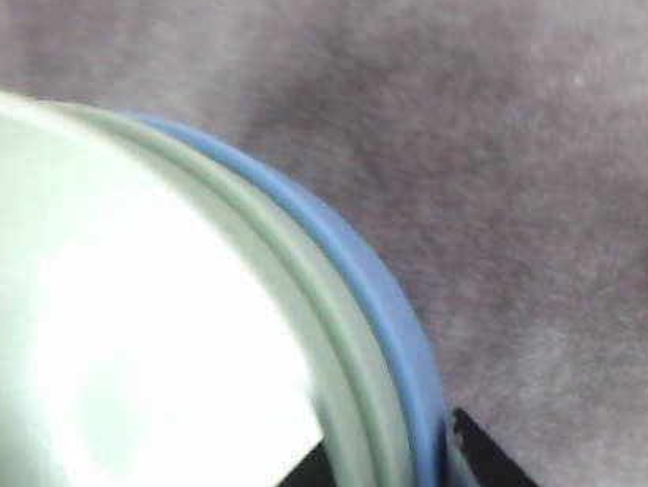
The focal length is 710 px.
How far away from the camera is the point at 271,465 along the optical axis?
0.495ft

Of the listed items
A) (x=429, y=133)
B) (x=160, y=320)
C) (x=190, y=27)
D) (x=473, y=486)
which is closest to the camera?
(x=473, y=486)

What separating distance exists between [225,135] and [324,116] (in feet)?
0.11

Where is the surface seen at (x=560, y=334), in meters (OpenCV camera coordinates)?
(0.056, 0.021, 0.163)

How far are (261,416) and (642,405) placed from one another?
0.09 meters

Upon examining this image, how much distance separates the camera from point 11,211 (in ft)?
0.49

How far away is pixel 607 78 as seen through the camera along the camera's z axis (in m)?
0.16

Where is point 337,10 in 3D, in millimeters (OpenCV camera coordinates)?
(4, -62, 198)

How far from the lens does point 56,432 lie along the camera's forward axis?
16.8cm

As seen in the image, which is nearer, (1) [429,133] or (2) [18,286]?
(2) [18,286]

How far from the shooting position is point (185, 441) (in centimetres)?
15.9

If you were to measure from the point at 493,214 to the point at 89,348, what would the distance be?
0.10 metres

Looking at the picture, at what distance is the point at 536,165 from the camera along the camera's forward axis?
168 mm

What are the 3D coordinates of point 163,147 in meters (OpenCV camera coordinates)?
(-0.024, -0.014, 0.112)

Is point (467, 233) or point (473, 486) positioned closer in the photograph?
point (473, 486)

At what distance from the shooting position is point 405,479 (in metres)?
0.10

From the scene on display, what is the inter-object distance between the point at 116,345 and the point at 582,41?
12.6 cm

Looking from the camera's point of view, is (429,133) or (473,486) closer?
(473,486)

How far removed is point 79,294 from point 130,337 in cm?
1.4

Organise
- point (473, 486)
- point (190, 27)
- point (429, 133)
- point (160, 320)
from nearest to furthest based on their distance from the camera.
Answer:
point (473, 486), point (160, 320), point (429, 133), point (190, 27)

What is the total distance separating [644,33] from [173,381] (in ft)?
0.42

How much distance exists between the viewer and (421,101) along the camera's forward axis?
184 millimetres

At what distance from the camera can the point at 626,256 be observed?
0.16 meters
